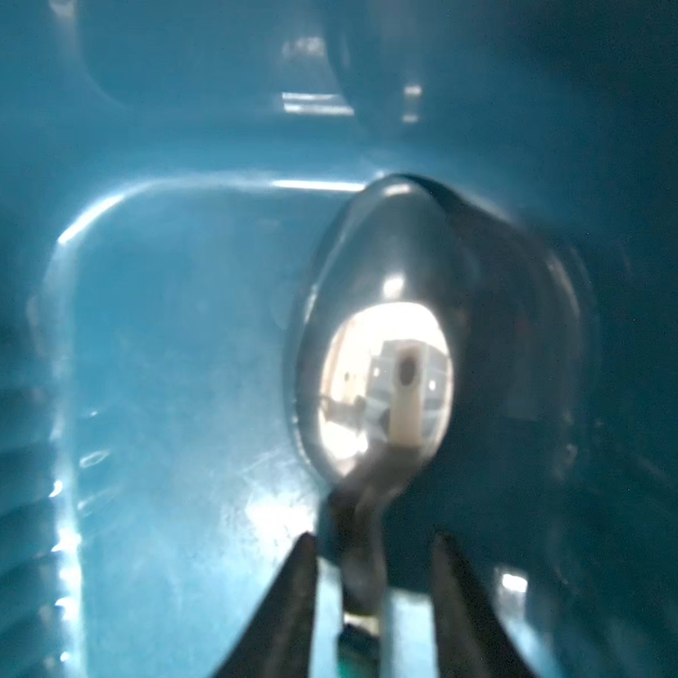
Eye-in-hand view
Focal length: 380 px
you're the gripper. is the spoon at (379, 352) less than 0.04 meters from your fingertips?
No

